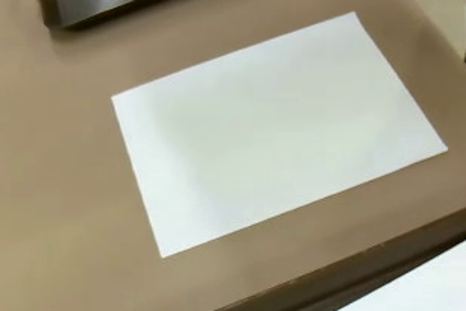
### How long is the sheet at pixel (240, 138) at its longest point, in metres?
About 0.294 metres

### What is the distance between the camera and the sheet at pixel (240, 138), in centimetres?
About 54.3 centimetres

